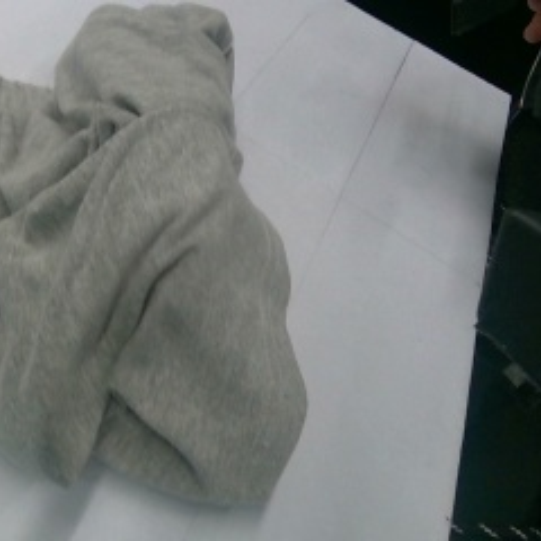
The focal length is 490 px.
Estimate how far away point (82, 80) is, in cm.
20.0
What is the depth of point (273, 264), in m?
0.20
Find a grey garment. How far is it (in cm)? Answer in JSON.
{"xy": [131, 368], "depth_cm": 16.6}
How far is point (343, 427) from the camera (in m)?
0.23
